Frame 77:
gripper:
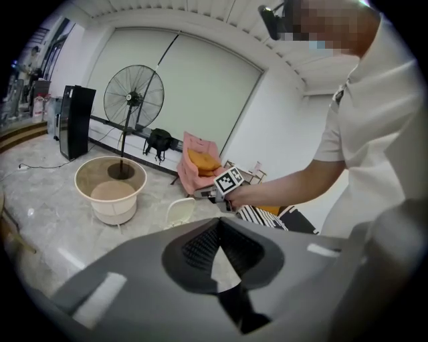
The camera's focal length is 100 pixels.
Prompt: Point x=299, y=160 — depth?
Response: 1.47 meters.

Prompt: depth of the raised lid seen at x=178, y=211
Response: 0.58 meters.

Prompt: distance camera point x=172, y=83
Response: 1.39 meters.

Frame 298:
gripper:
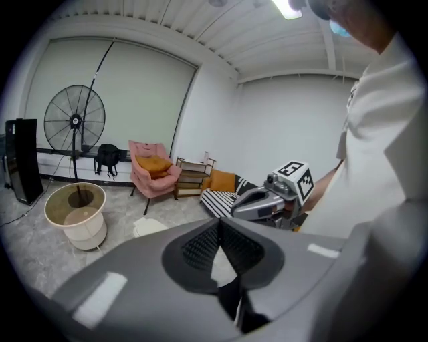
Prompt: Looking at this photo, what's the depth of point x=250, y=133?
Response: 1.85 meters.

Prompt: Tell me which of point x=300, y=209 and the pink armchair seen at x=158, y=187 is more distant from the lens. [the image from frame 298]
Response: The pink armchair seen at x=158, y=187.

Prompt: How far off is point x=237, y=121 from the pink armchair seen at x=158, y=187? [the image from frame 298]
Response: 2.04 meters.

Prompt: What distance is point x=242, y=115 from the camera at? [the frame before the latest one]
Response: 1.66 meters.

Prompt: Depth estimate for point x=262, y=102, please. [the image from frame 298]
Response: 1.67 meters.

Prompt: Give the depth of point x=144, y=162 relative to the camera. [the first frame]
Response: 1.63 meters.

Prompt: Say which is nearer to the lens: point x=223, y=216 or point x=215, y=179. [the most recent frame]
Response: Point x=223, y=216.

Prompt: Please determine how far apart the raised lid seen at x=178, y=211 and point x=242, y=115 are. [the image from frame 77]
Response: 1.80 meters.

